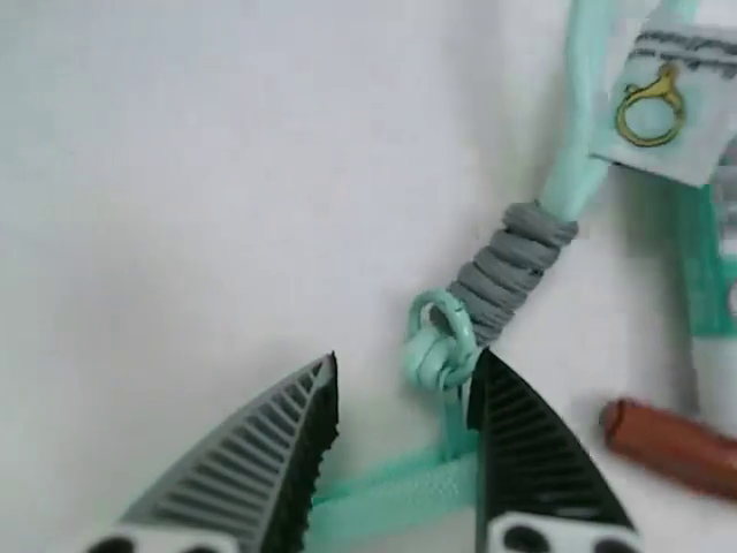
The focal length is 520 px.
> From the viewpoint of this shot, is point 422,191 under 10 centimetres away? Write 1 for yes and 0 for no.
0
> Distance, point 531,288 to point 195,220? I need it in centimeters. Roughly is fine. Just the number.
10
> distance camera point 601,198
I need it in centimeters. Roughly is fine. Just the number.
13
> What's the spatial distance between point 488,54 and point 711,131? I need it in centimeters. Roughly is fine. Just the number.
6
> In this picture, how far from the camera is point 195,220? I need it in centimeters. Roughly is fine. Just the number.
16
> From where the camera stands, is point 226,20 or point 711,131 closer?
point 711,131
> Distance of point 488,54 from the lens? I need it in centimeters. Roughly is fine. Just the number.
14
